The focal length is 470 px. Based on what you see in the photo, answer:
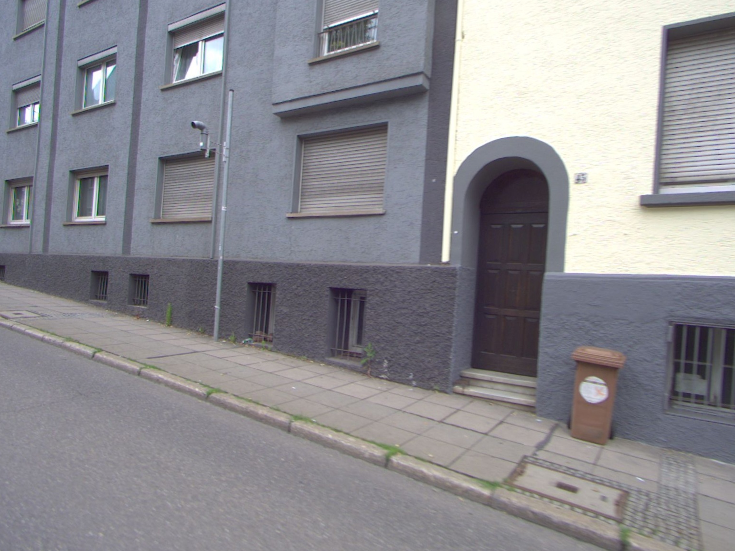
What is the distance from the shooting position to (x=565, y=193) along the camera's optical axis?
5.49 m

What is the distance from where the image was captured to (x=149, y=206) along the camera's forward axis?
32.9 ft

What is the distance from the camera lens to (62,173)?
1209 cm

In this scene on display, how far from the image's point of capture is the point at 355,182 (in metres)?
7.36

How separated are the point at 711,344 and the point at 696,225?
4.31ft

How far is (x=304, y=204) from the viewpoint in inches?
311

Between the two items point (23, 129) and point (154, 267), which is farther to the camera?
point (23, 129)

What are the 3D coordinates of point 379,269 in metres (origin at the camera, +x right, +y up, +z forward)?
(0.18, 0.09, 6.73)

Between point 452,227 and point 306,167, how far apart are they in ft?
9.62

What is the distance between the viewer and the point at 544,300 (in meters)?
5.52

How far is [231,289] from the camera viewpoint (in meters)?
8.40

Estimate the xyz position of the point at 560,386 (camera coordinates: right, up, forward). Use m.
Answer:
(2.22, -1.23, 5.31)

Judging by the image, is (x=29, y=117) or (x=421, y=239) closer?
(x=421, y=239)

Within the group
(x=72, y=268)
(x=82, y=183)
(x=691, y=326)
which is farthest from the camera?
(x=82, y=183)

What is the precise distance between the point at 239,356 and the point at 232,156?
361cm

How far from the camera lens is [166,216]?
994cm

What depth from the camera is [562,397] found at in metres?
5.27

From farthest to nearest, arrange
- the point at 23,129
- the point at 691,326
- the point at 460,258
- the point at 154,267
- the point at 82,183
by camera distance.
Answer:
the point at 23,129
the point at 82,183
the point at 154,267
the point at 460,258
the point at 691,326

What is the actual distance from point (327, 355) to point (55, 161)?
32.2ft

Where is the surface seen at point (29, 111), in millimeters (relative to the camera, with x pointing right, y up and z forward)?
(-9459, 4416, 13648)

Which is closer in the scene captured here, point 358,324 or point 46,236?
point 358,324

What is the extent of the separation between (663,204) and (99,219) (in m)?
11.5

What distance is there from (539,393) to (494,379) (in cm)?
72
